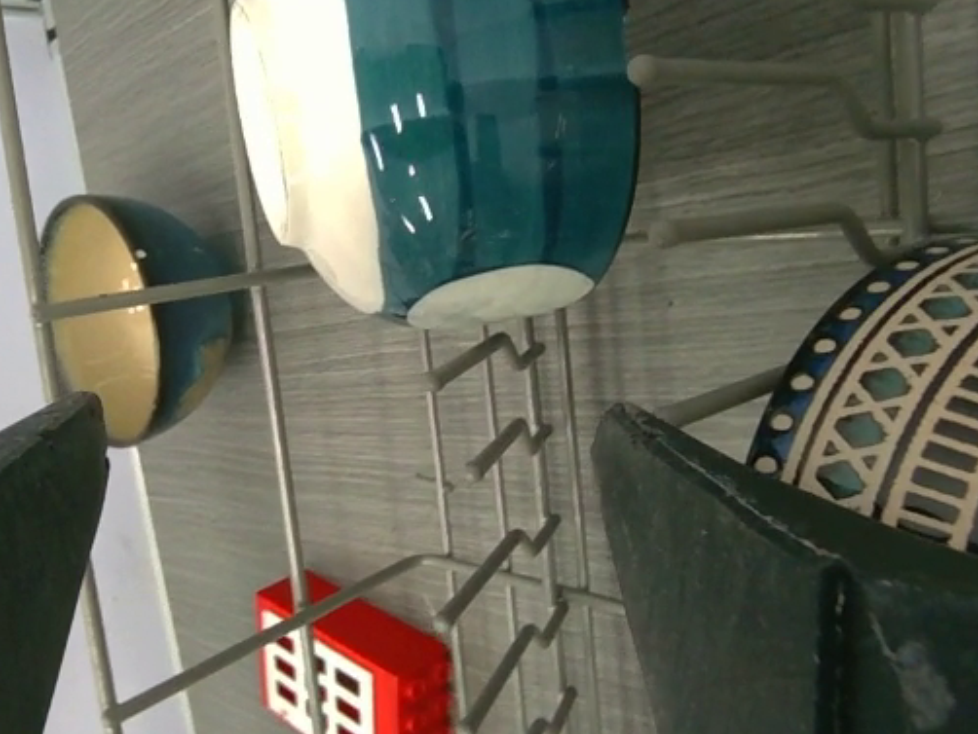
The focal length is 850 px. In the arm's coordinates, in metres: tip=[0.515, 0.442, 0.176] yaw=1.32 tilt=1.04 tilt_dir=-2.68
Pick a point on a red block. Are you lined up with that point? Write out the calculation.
Red block: at (384, 660)
Spot straight below the gripper: (730, 324)
Gap right in the image ≈ -0.126 m
Gap up in the image ≈ -0.156 m
Image right, in the arm's axes = (cos(yaw), sin(yaw)) = (cos(1.32), sin(1.32)) = (0.248, 0.969)
Image up, in the arm's axes = (-sin(yaw), cos(yaw)) = (-0.969, 0.248)
Move = gap right × image right + gap up × image up = -0.126 × (0.248, 0.969) + (-0.156) × (-0.969, 0.248) = (0.120, -0.161) m
Target = tip + move = (0.515, 0.442) + (0.120, -0.161) = (0.635, 0.281) m
Length of the move = √(0.120² + (-0.161)²) = 0.201 m
Lined up (within 0.02 m)? 0.201 ≥ 0.02, so no
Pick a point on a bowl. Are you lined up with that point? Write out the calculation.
Bowl: at (435, 94)
Spot straight below the gripper: (730, 324)
Gap right in the image ≈ 0.004 m
Gap up in the image ≈ 0.058 m
Image right, in the arm's axes = (cos(yaw), sin(yaw)) = (cos(1.32), sin(1.32)) = (0.248, 0.969)
Image up, in the arm's axes = (-sin(yaw), cos(yaw)) = (-0.969, 0.248)
Move = gap right × image right + gap up × image up = 0.004 × (0.248, 0.969) + 0.058 × (-0.969, 0.248) = (-0.055, 0.018) m
Target = tip + move = (0.515, 0.442) + (-0.055, 0.018) = (0.460, 0.460) m
Length of the move = √((-0.055)² + 0.018²) = 0.058 m
Lined up (within 0.02 m)? 0.058 ≥ 0.02, so no
